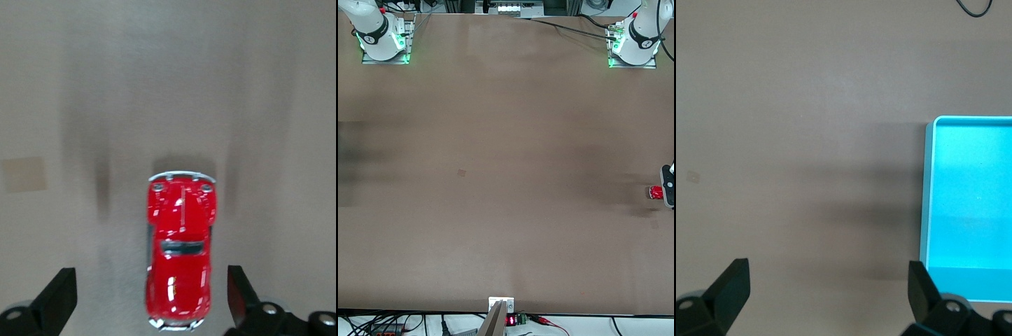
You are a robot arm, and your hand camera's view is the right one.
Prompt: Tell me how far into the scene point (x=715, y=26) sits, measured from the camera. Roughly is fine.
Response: 527 mm

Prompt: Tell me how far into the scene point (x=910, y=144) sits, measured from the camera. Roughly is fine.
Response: 531 mm

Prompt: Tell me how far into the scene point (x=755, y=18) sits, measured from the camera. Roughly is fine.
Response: 519 mm

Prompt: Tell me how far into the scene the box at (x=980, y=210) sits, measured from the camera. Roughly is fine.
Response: 544 mm

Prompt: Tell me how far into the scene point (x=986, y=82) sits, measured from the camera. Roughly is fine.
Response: 502 mm

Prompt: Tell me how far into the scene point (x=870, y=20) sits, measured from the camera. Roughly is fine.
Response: 503 mm

